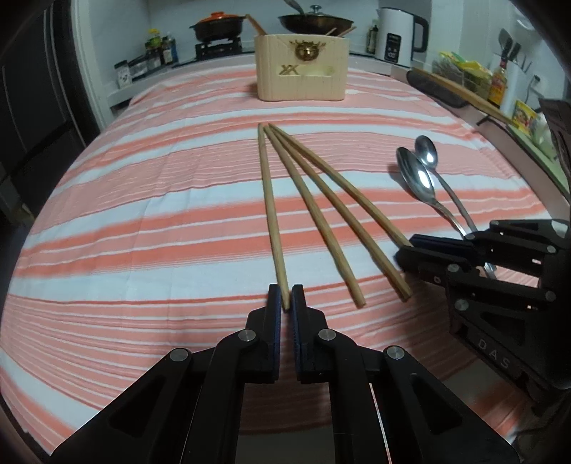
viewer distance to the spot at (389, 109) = 32 centimetres
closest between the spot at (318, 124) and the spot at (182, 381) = the spot at (182, 381)
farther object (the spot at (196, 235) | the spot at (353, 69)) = the spot at (353, 69)
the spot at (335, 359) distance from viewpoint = 6 centimetres
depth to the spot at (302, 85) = 31 centimetres
